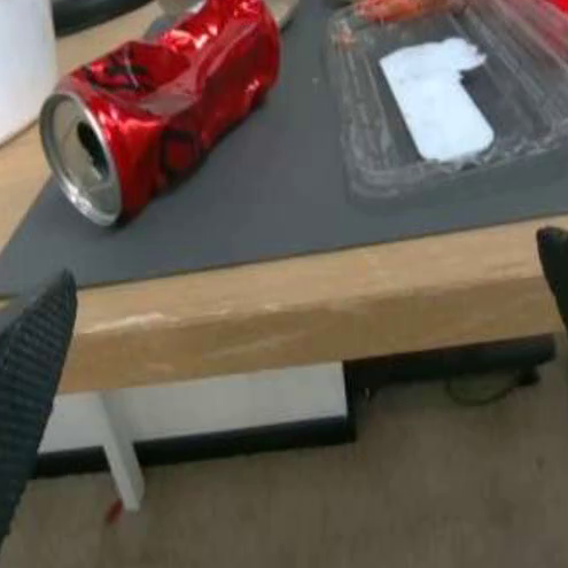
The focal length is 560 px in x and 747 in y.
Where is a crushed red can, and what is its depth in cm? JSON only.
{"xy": [129, 123], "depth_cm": 25.7}
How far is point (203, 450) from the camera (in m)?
1.158
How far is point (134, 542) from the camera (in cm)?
105.8
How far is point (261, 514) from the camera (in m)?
1.049
